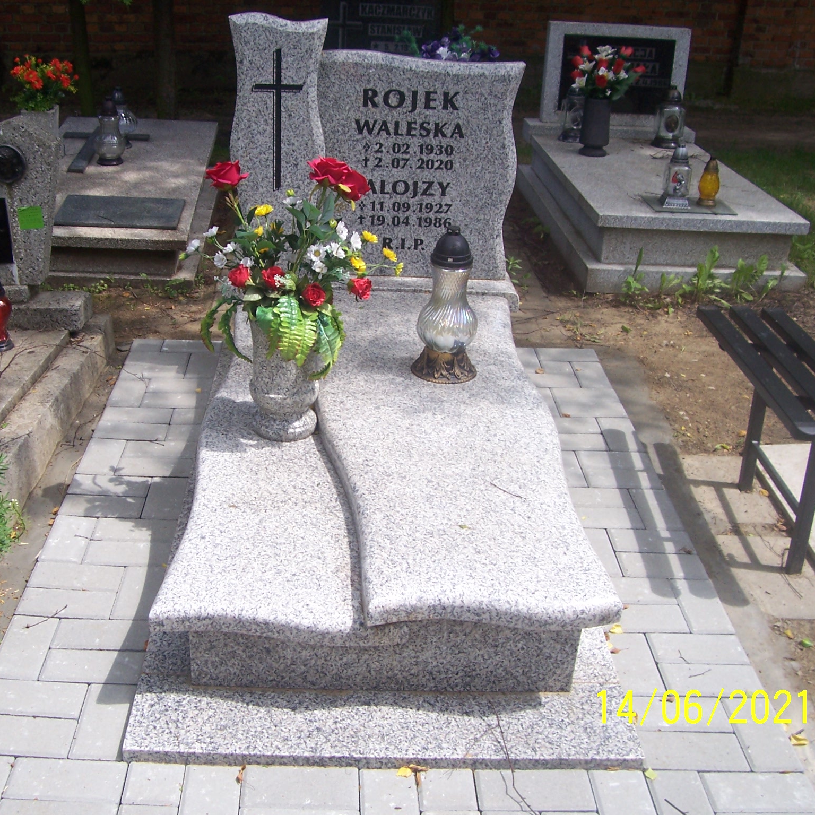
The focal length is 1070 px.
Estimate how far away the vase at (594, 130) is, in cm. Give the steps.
Edges: (599, 98), (592, 157)
Actual size: about 26.6 cm
Apparent size = sqrt((599 - 592)^2 + (157 - 98)^2) = 59 px
Depth = focal length * actual size / apparent size = 1070 * 26.6 / 59 = 482.4 cm
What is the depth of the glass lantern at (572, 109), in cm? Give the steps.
Edges: (575, 84), (568, 142)
Actual size: about 27.1 cm
Apparent size = sqrt((575 - 568)^2 + (142 - 84)^2) = 58 px
Depth = focal length * actual size / apparent size = 1070 * 27.1 / 58 = 499.9 cm
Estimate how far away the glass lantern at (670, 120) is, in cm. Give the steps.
Edges: (676, 86), (662, 147)
Actual size: about 30.7 cm
Apparent size = sqrt((676 - 662)^2 + (147 - 86)^2) = 63 px
Depth = focal length * actual size / apparent size = 1070 * 30.7 / 63 = 521.4 cm
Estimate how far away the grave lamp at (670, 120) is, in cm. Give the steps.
Edges: (675, 86), (662, 148)
Actual size: about 30.8 cm
Apparent size = sqrt((675 - 662)^2 + (148 - 86)^2) = 63 px
Depth = focal length * actual size / apparent size = 1070 * 30.8 / 63 = 523.1 cm
